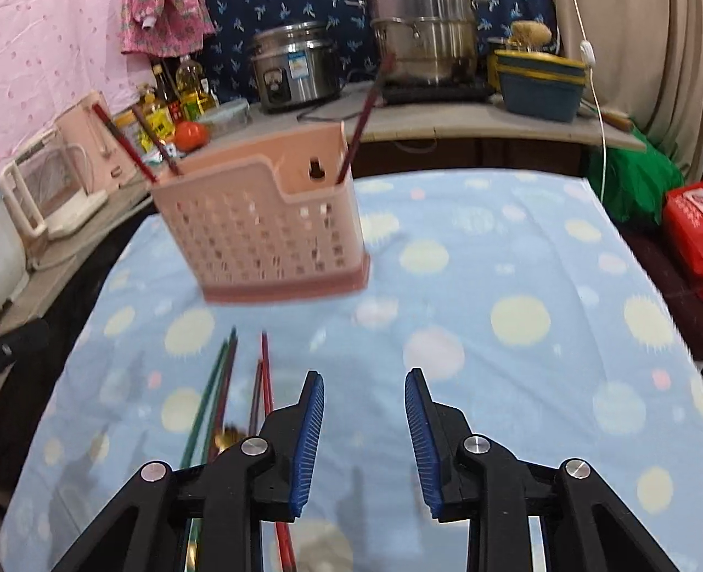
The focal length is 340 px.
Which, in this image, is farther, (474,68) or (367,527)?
(474,68)

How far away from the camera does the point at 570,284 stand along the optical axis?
0.275 meters

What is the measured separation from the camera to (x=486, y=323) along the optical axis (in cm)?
26.4

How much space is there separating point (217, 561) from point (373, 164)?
764 mm

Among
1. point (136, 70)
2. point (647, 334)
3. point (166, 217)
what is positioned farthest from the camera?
point (136, 70)

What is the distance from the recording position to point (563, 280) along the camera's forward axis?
0.279m

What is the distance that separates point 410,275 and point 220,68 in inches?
48.35

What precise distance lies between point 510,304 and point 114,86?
129.1cm

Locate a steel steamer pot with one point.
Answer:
(422, 32)

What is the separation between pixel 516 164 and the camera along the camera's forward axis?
0.710 m

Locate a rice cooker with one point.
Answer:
(295, 66)

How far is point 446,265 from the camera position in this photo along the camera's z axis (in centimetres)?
32.7

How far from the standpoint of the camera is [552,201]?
0.388m

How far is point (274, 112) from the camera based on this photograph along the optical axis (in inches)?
35.35

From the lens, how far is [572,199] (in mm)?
389

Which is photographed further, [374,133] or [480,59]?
[480,59]

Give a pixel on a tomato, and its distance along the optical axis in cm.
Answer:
(191, 134), 74.9 cm

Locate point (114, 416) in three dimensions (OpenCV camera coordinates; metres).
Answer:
(-0.233, 0.124, 0.255)

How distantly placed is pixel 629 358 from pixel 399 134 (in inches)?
21.31

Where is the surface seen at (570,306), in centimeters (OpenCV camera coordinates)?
(19.3, 1.7, 25.5)
